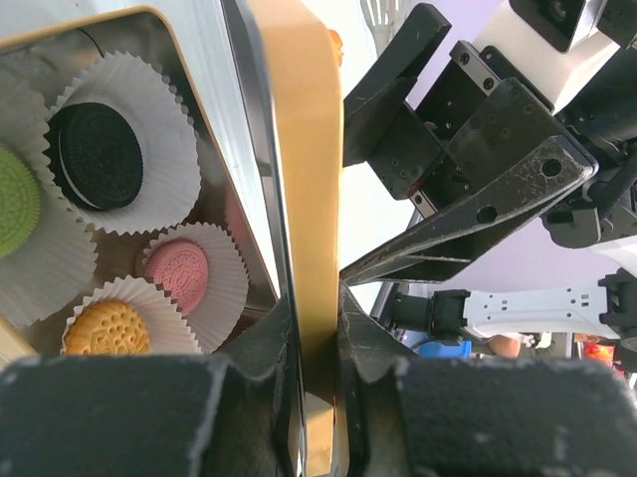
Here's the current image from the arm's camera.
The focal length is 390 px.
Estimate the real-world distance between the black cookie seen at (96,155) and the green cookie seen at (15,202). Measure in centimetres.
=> ~3.4 centimetres.
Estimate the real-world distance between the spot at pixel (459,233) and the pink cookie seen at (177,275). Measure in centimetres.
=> ~15.7 centimetres.
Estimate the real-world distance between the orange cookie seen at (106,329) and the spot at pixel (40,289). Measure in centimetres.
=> ~3.6 centimetres.
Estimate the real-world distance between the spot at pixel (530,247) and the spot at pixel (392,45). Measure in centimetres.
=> ~77.9 centimetres.
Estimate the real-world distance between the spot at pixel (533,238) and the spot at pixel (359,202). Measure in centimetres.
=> ~51.4 centimetres.
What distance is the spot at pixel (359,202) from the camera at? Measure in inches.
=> ~20.8 inches.
